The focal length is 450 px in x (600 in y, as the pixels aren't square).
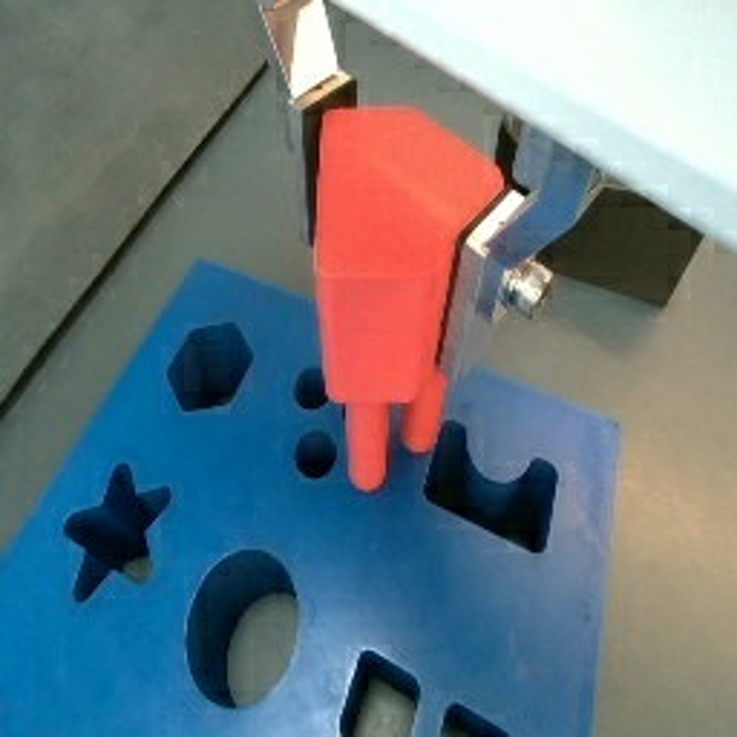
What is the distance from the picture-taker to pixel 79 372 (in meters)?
0.297

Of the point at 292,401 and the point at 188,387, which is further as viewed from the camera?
the point at 188,387

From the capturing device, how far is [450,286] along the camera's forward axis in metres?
0.124

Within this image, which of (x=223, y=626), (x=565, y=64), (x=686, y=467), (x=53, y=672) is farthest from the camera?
(x=686, y=467)

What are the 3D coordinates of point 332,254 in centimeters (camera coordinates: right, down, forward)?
(-0.7, -2.2, 11.5)

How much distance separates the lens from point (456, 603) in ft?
0.556

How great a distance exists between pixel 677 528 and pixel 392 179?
0.675ft

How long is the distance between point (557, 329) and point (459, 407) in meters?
0.115

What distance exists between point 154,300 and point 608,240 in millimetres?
304

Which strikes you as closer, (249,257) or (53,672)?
(53,672)

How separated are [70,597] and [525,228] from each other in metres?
0.197

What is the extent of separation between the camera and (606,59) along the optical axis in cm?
6.8

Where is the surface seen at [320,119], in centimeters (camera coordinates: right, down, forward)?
(-1.2, -6.0, 14.1)

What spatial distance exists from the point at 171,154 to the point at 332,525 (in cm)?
30.6

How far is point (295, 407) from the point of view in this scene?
0.699 feet

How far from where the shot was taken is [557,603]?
0.167m

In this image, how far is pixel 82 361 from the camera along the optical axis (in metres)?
0.301

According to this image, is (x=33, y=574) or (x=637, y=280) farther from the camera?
(x=637, y=280)

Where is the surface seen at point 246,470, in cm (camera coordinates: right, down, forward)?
(-5.0, 3.3, 20.0)

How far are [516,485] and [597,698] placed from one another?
7.9 centimetres

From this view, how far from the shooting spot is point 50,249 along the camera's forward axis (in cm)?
31.1

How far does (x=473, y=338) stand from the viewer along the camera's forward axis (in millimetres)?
131

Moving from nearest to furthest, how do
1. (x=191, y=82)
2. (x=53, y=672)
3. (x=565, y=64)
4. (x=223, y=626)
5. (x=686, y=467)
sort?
(x=565, y=64), (x=53, y=672), (x=223, y=626), (x=686, y=467), (x=191, y=82)
